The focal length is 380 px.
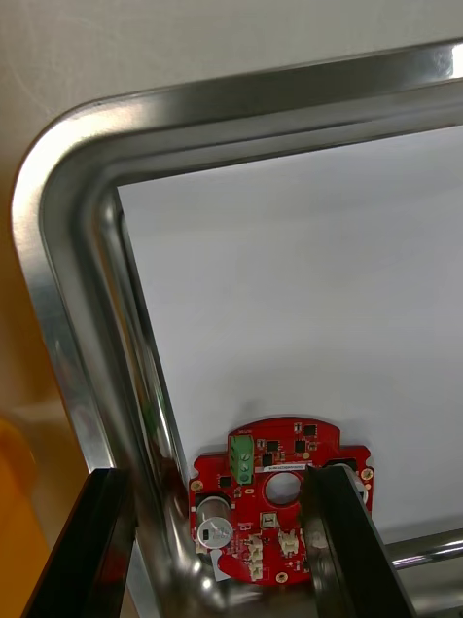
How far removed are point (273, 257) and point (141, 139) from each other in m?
0.07

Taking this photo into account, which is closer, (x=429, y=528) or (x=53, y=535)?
(x=53, y=535)

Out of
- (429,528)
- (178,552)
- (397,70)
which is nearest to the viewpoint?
(397,70)

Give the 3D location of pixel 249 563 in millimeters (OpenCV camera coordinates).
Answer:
(9, 126, 191)

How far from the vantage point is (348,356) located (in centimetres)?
17.7

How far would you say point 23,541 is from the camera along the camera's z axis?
7.36 inches

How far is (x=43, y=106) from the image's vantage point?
0.13 metres

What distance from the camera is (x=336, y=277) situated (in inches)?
6.47

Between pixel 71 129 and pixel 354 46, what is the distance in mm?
108

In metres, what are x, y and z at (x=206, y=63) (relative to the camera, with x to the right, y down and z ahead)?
(-0.009, -0.090, 0.136)

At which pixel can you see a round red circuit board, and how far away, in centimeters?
(276, 498), 19.2 centimeters

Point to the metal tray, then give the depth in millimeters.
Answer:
(70,319), 129 millimeters

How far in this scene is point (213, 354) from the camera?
0.553 feet

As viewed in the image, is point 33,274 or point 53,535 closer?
point 33,274

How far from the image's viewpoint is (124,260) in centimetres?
15.0

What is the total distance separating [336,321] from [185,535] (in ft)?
0.43

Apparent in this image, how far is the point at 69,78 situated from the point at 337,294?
13.3cm

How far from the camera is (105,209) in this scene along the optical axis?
0.14 meters

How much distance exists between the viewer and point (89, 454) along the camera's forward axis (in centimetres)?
14.5
